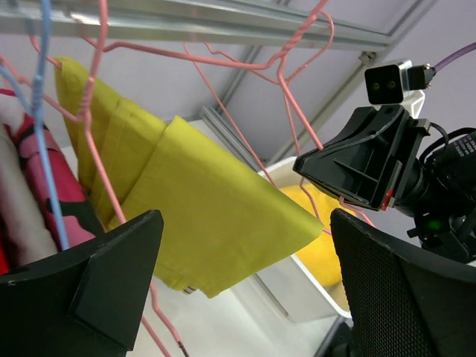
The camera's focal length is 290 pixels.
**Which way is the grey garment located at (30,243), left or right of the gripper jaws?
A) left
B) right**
A

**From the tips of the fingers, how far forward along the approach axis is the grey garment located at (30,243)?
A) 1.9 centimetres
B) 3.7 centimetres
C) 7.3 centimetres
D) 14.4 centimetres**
B

